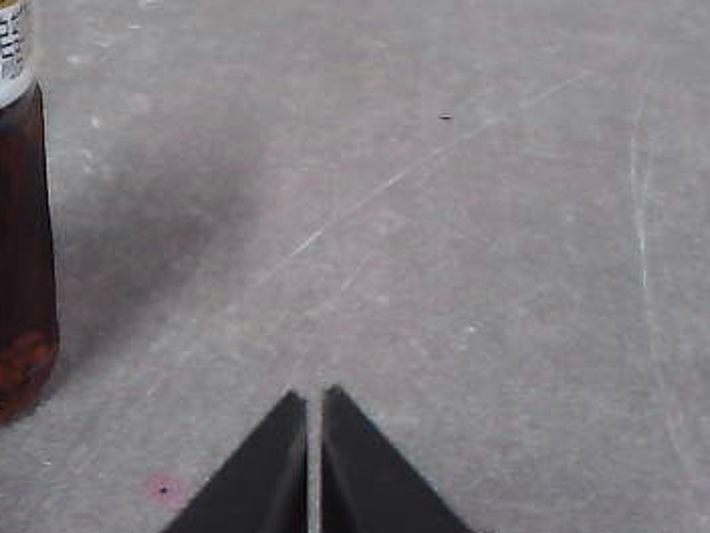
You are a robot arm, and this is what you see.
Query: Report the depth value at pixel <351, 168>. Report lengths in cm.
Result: I'd estimate 39.6 centimetres.
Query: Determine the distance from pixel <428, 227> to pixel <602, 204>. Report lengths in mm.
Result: Roughly 86 millimetres in a straight line.
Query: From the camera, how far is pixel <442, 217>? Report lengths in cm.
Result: Estimated at 37.6 centimetres.
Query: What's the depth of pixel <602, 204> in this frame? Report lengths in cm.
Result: The camera is 40.4 centimetres from pixel <602, 204>.
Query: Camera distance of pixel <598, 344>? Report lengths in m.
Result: Its depth is about 0.328 metres.
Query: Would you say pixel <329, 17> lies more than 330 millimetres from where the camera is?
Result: yes
